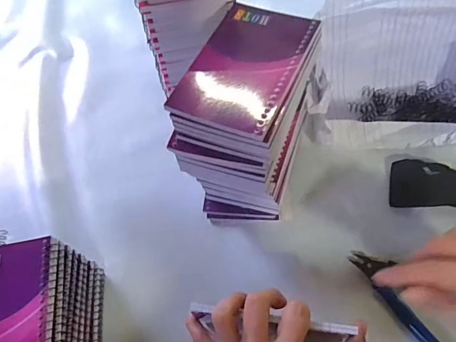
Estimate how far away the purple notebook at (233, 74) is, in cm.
32.1
